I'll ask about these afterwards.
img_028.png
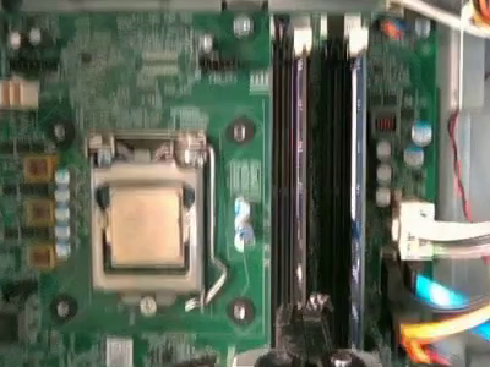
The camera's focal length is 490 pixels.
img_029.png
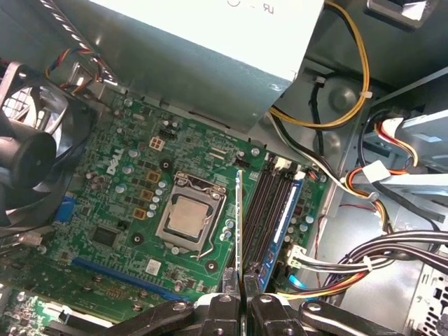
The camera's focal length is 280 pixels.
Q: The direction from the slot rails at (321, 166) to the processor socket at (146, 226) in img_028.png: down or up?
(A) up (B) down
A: B
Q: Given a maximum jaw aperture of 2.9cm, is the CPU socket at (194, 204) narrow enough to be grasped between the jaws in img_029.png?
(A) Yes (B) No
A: B
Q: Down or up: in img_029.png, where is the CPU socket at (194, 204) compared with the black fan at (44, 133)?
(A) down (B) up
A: A
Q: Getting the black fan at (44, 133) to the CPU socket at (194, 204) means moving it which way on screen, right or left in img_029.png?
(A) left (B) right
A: B
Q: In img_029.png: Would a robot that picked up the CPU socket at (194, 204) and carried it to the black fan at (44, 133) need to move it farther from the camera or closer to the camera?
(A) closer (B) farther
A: A
